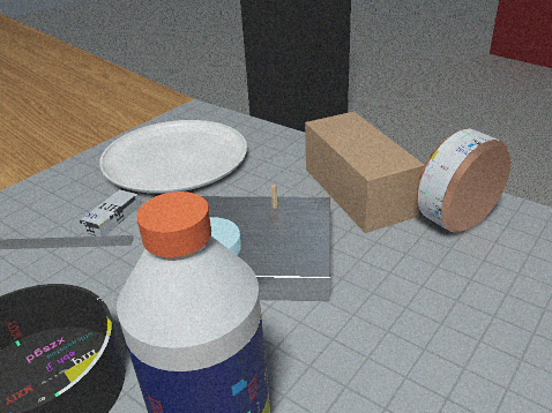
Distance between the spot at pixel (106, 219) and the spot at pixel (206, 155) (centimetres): 14.9
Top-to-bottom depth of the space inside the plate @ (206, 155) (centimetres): 0.9
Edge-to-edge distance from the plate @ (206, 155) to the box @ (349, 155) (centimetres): 6.6
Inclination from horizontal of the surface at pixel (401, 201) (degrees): 90
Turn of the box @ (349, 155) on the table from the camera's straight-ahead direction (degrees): 20
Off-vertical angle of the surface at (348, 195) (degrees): 0
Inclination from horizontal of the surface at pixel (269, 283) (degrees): 89
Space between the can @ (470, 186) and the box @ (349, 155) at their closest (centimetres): 0.8
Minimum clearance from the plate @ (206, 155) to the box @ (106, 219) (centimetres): 0.9
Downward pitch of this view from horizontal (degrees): 34
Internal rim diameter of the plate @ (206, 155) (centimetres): 15.1
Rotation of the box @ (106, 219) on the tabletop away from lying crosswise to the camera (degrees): 64
